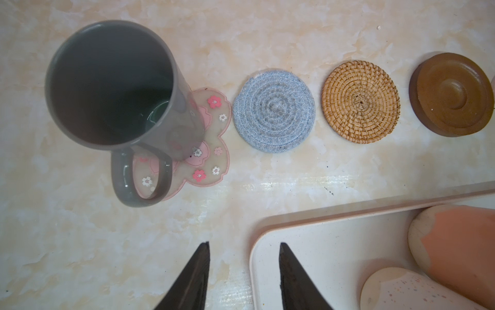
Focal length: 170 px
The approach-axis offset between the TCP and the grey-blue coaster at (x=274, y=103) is 167 mm.
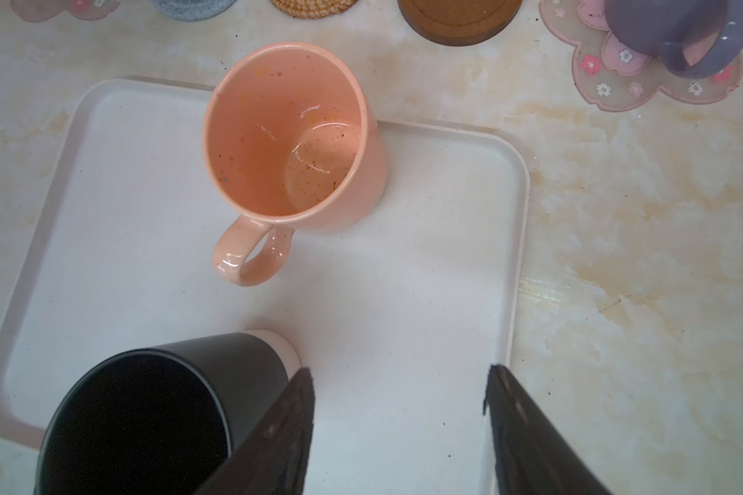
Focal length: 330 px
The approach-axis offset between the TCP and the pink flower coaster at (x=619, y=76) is 205 mm.
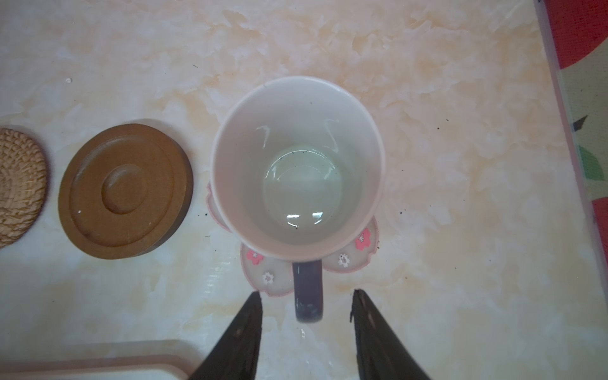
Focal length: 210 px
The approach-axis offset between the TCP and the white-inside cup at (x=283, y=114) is 73 mm.
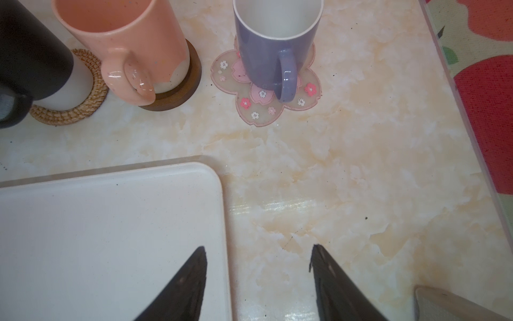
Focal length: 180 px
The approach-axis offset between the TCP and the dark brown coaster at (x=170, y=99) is 175 mm.
